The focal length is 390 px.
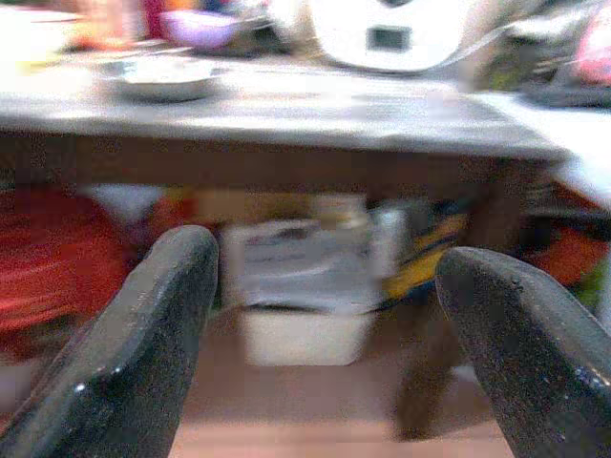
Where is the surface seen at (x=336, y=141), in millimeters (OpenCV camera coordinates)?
(31, -95, 427)

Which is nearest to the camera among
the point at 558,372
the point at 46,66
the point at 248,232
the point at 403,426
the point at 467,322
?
the point at 558,372

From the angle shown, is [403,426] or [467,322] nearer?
[467,322]

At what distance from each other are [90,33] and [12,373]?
79.9cm

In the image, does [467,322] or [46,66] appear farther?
[46,66]

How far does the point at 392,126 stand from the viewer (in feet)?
1.529

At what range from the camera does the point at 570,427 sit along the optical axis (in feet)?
0.199

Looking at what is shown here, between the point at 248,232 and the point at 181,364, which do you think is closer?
the point at 181,364

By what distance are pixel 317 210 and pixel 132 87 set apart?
658 millimetres

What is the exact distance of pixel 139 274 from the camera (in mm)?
73

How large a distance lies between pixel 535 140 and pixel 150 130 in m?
0.452

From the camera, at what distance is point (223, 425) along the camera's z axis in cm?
86.6

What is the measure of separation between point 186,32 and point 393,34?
43.2 cm

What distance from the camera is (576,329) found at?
0.208 feet

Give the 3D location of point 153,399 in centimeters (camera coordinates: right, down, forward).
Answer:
(-2.6, 2.9, 6.4)

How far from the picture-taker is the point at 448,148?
1.443 feet

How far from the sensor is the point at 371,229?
107.4 centimetres

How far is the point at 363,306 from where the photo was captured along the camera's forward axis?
2.927 feet

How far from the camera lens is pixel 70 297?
66.2cm

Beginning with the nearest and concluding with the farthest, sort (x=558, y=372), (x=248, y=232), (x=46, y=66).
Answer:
1. (x=558, y=372)
2. (x=46, y=66)
3. (x=248, y=232)

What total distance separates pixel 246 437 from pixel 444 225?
643 mm

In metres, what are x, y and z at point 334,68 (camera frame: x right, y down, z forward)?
(0.055, -0.336, 0.808)

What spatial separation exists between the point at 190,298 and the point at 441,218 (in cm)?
87.0
